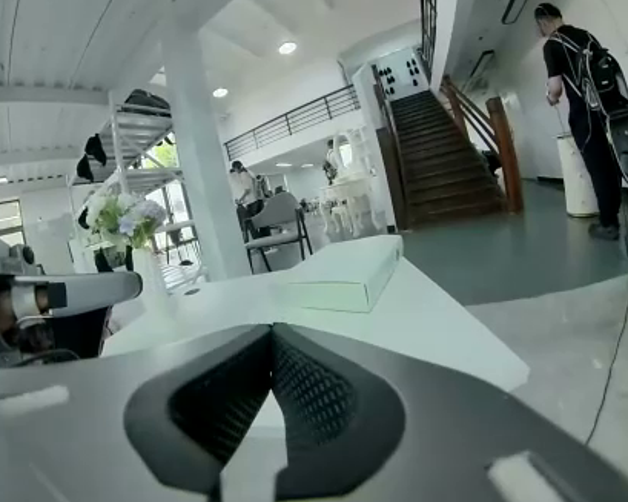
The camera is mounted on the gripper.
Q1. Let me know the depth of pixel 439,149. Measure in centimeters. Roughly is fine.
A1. approx. 350 cm

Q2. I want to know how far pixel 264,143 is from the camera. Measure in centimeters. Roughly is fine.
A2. approx. 749 cm

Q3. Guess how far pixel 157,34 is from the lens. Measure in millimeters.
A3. approx. 1176 mm

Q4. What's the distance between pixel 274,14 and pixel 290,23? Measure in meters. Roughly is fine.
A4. approx. 0.75 m

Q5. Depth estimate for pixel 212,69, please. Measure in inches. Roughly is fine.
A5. approx. 238 in

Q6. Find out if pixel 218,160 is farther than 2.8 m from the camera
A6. no

